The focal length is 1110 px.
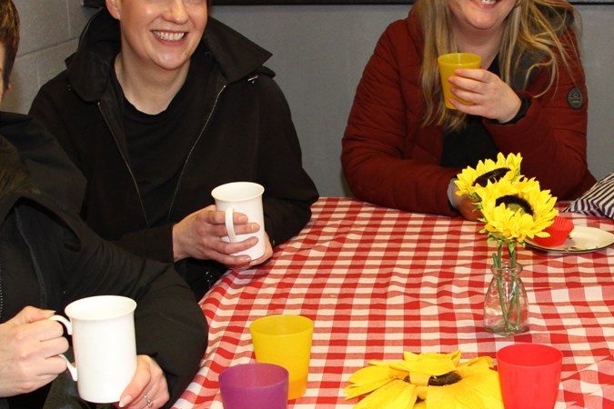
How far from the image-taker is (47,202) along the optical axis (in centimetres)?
170

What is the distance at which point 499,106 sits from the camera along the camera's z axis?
92.5 inches

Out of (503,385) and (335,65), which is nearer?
(503,385)

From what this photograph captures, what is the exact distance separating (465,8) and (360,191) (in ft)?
1.72

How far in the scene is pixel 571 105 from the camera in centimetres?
266

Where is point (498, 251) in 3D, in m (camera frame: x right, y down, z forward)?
(0.29, 0.07, 1.65)

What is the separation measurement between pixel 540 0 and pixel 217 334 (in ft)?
4.65

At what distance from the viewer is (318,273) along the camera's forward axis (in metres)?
2.03

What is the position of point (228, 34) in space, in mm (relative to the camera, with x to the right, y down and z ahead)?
(-165, -368, 2470)

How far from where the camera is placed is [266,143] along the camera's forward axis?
241cm

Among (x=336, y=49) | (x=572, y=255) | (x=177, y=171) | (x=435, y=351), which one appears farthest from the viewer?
(x=336, y=49)

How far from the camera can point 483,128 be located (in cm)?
271

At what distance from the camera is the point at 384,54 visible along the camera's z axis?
109 inches

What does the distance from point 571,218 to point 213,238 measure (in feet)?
2.45

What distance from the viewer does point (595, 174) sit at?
3.37 metres

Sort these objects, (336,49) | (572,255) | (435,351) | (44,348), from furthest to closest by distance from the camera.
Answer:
(336,49), (572,255), (435,351), (44,348)

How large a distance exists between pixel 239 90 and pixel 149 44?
23 centimetres

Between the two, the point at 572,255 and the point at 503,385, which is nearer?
the point at 503,385

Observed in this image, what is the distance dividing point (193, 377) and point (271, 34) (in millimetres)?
1998

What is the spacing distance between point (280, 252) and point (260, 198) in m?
0.15

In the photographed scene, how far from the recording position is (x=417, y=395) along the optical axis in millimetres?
1486

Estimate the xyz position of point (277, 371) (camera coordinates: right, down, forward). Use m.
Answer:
(-0.04, 0.21, 1.43)
